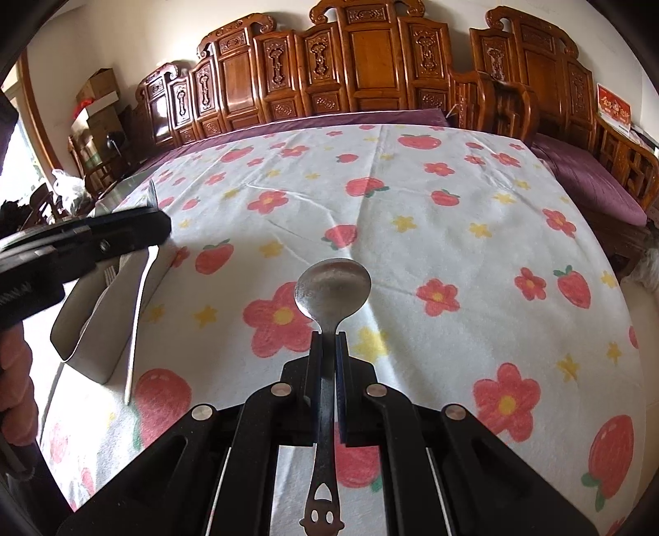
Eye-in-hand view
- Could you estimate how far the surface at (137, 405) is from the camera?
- That's 15.9 cm.
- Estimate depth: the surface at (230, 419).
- Roughly 7.0 cm from the viewpoint.
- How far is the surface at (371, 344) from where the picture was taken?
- Around 17.2 cm.
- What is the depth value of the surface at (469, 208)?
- Looks like 24.8 cm.
